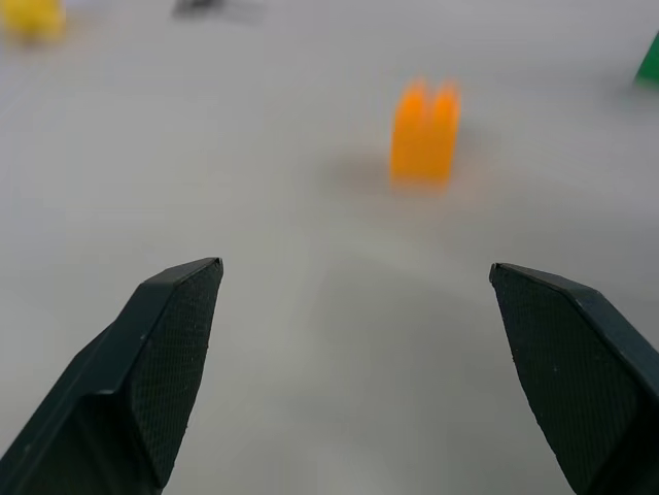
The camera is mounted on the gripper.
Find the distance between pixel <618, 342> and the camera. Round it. 6 centimetres
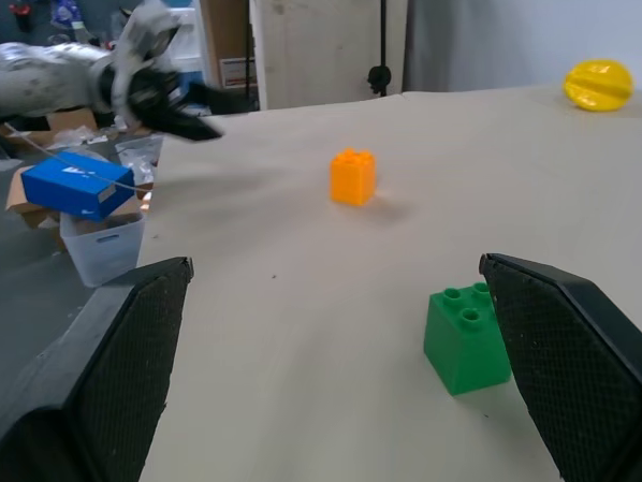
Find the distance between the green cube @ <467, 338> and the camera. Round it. 18 centimetres
